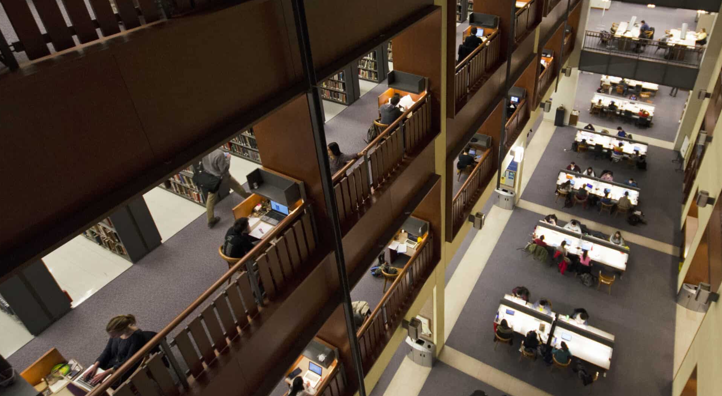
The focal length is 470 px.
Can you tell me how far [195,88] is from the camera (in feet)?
12.1

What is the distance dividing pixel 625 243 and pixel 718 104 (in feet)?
14.3

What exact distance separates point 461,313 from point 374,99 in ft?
29.4

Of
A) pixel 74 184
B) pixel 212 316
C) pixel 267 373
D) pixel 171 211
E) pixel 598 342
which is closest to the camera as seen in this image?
pixel 74 184

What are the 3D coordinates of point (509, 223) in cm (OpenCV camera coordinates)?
(461, 77, 1422)

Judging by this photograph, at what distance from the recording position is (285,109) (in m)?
4.97

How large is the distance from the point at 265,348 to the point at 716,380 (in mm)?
6827

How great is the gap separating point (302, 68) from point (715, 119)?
12.1m

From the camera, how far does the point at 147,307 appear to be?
387 inches

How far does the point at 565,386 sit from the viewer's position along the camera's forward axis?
10.0 meters

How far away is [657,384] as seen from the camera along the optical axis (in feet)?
32.0

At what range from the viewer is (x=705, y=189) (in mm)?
10910

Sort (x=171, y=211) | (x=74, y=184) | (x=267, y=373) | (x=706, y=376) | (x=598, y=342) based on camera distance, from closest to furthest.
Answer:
1. (x=74, y=184)
2. (x=267, y=373)
3. (x=706, y=376)
4. (x=598, y=342)
5. (x=171, y=211)

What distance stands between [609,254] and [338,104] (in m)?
10.4

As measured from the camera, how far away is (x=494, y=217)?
14.4m

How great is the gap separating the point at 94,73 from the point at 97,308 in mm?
8477

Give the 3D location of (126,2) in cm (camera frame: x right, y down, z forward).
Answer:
(-156, -132, 321)

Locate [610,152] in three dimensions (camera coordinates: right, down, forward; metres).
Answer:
(8.87, -1.63, 16.02)

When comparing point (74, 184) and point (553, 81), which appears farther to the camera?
point (553, 81)

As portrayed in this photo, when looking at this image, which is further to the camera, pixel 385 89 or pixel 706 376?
pixel 385 89

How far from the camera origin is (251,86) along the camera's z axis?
4.14m

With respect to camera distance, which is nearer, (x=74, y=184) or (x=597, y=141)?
(x=74, y=184)

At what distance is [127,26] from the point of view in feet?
10.7
